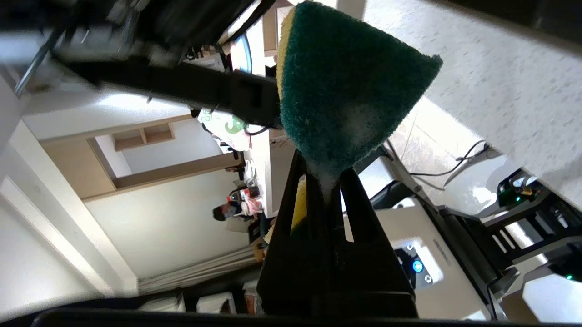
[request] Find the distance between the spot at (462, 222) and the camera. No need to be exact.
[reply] The range from the camera to the spot at (462, 222) is 0.6 metres.
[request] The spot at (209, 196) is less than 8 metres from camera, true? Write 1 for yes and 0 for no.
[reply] 1
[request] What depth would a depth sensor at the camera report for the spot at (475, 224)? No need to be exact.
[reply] Measured from the camera, the spot at (475, 224) is 0.8 metres away.
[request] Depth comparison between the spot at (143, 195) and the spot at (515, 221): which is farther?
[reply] Checking the spot at (143, 195) against the spot at (515, 221), the farther from the camera turns out to be the spot at (143, 195).
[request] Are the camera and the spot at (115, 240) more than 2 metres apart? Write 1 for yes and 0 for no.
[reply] 1
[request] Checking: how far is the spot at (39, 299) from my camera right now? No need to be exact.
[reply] The distance between the lens and the spot at (39, 299) is 2.9 metres.
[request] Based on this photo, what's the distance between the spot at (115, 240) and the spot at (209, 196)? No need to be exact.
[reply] The real-world distance between the spot at (115, 240) and the spot at (209, 196) is approximately 1.4 metres.
